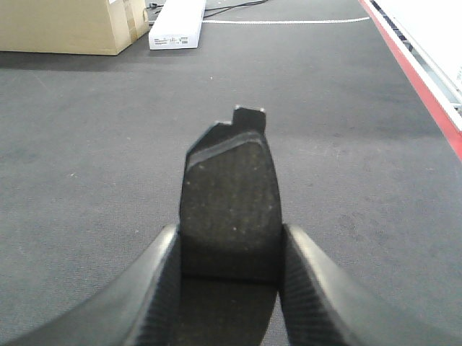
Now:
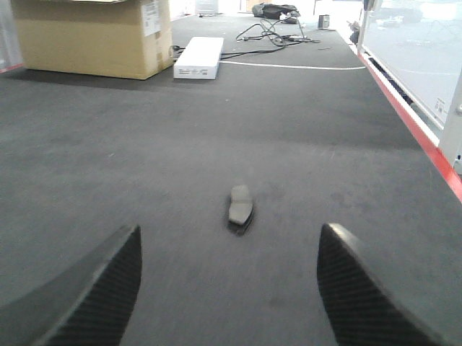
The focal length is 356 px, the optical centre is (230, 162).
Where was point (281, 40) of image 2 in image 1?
out of view
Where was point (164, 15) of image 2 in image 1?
out of view
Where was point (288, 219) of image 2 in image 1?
hidden
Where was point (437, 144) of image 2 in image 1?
[459, 126]
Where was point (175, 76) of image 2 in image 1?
[151, 47]
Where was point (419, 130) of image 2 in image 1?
[438, 105]
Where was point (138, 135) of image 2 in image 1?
[105, 141]
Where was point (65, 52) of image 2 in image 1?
[20, 29]
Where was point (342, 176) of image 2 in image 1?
[350, 188]
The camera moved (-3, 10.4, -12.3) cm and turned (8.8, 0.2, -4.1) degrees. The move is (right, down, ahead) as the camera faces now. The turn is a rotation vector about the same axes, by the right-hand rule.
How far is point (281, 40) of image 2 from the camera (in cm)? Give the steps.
Same point in image 1: out of view, so can't triangulate
Estimated depth ~ 197.7 cm
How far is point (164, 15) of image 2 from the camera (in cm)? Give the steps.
Same point in image 1: out of view, so can't triangulate
Estimated depth ~ 126.1 cm
